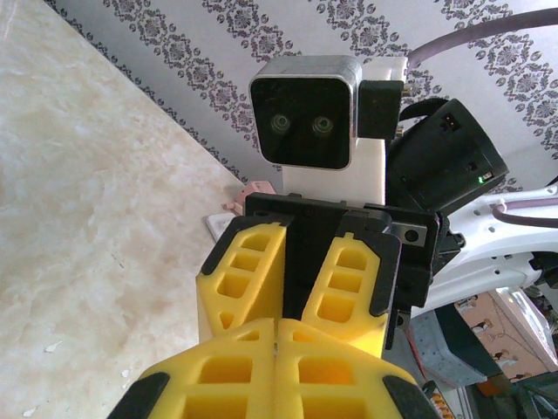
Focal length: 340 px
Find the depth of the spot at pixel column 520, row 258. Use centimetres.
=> 39.1 cm
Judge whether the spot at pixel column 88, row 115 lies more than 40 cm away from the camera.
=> Yes
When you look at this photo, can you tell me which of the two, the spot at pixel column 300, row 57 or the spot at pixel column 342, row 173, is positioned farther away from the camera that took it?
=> The spot at pixel column 342, row 173
